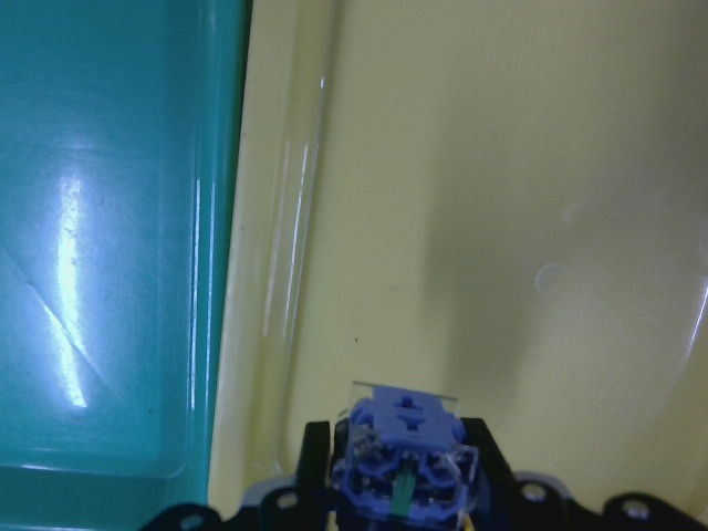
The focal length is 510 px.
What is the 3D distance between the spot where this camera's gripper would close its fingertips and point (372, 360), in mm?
70

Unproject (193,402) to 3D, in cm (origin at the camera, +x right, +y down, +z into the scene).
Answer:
(-7.2, 6.0, 22.7)

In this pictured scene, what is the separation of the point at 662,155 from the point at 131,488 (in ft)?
0.897

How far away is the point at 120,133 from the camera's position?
0.202 m

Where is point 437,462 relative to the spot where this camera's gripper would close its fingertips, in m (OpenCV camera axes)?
(0.008, -0.008, -0.032)

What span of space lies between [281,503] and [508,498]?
0.049m

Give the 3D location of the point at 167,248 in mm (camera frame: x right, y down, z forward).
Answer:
(-78, -7, 214)

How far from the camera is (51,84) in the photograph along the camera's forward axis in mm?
197

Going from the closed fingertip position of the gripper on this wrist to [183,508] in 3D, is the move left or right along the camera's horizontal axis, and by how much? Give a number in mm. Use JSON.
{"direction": "left", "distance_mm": 47}

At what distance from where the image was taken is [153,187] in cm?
20.8

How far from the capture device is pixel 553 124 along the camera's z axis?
20.5cm

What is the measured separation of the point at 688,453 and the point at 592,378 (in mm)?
66

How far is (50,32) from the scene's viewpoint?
19.2 cm

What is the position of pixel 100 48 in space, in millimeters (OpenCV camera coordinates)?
(-97, -82, 194)

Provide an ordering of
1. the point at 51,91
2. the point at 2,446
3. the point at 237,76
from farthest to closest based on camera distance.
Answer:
1. the point at 2,446
2. the point at 51,91
3. the point at 237,76

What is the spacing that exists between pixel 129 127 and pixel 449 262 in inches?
5.50

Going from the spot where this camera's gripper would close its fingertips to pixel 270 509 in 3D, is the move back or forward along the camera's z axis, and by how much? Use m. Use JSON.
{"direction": "back", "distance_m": 0.052}

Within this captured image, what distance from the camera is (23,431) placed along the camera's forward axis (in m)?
0.234

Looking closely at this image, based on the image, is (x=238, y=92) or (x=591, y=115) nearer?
(x=238, y=92)

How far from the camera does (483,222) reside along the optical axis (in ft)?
0.703

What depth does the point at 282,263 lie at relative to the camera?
8.04 inches

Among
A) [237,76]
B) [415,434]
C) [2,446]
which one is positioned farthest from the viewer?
[2,446]

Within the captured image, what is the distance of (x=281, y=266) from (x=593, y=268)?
133 mm

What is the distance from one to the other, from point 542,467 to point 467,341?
77 millimetres

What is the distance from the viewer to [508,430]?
0.240 metres

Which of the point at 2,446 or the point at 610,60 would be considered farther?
the point at 2,446
